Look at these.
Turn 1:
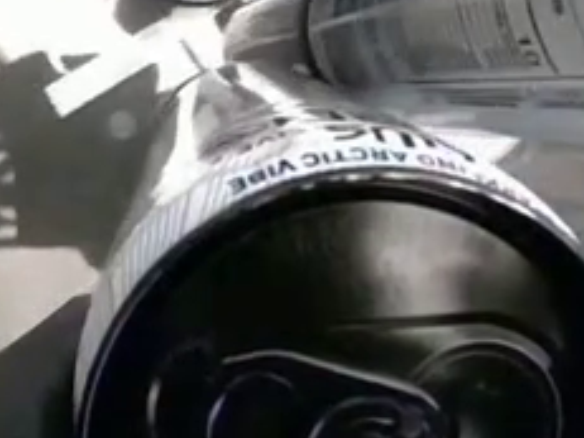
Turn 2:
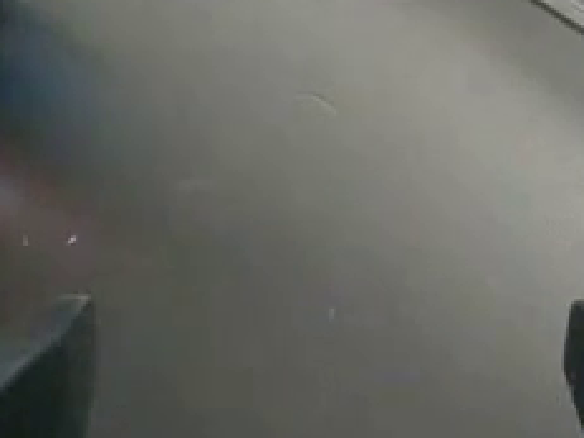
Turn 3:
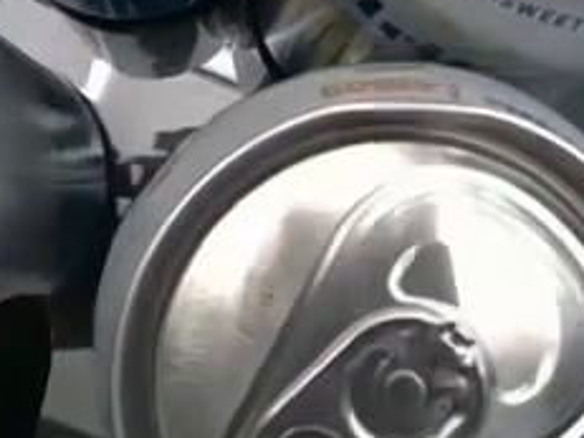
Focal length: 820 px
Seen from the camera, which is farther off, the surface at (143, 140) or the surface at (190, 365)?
The surface at (143, 140)
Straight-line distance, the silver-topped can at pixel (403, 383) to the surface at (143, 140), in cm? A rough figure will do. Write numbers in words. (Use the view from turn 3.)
Fourteen centimetres
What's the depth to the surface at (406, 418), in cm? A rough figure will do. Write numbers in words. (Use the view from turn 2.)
Twenty-seven centimetres
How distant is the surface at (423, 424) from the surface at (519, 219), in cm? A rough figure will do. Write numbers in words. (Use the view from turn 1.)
Two centimetres
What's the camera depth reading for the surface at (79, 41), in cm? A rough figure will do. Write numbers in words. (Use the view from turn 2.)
Forty centimetres
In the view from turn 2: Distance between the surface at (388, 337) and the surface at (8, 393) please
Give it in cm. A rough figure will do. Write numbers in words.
Twenty-one centimetres
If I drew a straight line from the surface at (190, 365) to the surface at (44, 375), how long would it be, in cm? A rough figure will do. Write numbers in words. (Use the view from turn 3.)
Four centimetres
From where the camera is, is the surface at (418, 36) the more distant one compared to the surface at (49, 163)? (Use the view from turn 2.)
No
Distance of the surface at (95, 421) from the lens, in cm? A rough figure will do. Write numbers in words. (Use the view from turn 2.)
Thirty-three centimetres
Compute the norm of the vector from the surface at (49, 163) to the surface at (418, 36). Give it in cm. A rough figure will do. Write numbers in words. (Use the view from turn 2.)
Nineteen centimetres
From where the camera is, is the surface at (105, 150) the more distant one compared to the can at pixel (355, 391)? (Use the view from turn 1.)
Yes
